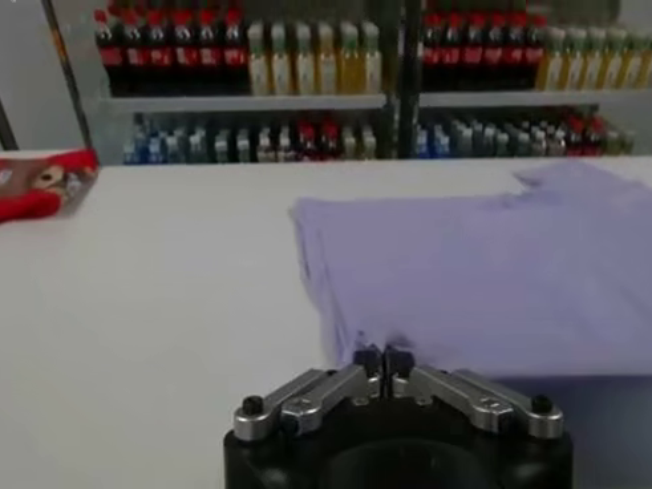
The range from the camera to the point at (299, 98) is 137.5 cm.
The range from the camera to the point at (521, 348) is 35.0 cm.
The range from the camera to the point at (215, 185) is 62.7 cm.
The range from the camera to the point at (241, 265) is 46.6 cm.
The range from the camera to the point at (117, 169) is 67.9 cm.
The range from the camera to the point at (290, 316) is 39.5 cm.
